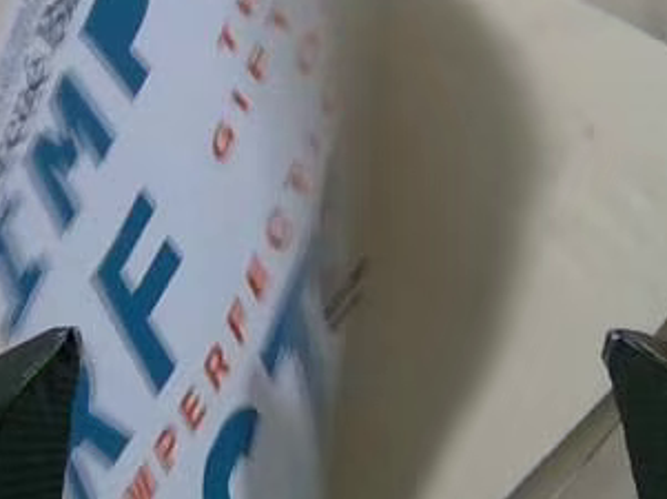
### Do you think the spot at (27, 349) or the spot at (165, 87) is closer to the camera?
The spot at (27, 349)

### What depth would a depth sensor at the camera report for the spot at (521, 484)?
About 4.5 in

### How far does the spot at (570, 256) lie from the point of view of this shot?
About 4.7 in

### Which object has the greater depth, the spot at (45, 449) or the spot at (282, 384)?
The spot at (282, 384)

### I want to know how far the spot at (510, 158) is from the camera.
About 5.1 in

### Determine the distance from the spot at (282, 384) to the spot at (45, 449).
About 1.8 in

